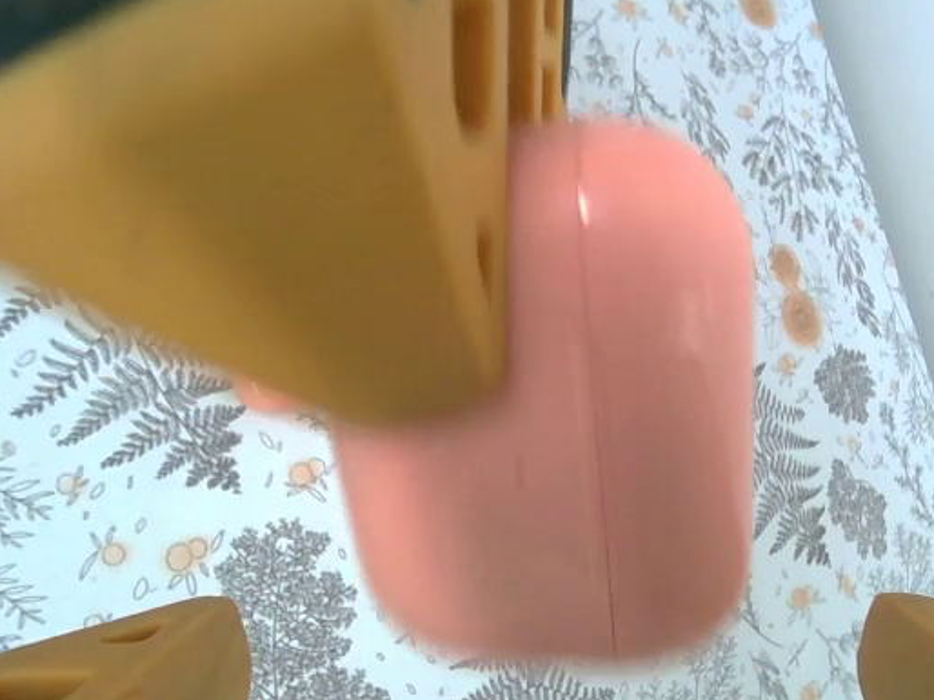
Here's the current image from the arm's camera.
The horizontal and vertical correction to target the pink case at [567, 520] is 0.1 centimetres right and 2.8 centimetres up.
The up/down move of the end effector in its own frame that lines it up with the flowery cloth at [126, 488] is 10.2 centimetres down.
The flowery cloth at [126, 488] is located 27.0 centimetres from the end effector's fingertips.
